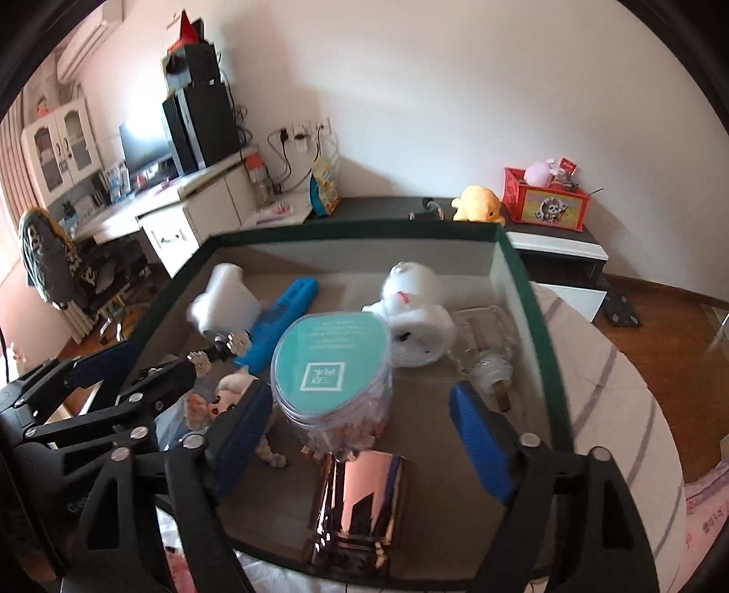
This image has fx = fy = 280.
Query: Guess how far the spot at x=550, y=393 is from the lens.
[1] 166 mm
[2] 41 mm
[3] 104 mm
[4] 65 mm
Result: [3]
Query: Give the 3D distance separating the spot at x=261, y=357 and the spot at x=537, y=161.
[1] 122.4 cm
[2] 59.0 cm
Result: [1]
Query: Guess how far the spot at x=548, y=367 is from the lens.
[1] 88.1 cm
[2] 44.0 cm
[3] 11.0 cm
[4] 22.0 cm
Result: [3]
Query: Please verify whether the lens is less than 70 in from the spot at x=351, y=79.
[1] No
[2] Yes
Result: [2]
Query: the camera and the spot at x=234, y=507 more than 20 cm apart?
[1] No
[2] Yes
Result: [1]
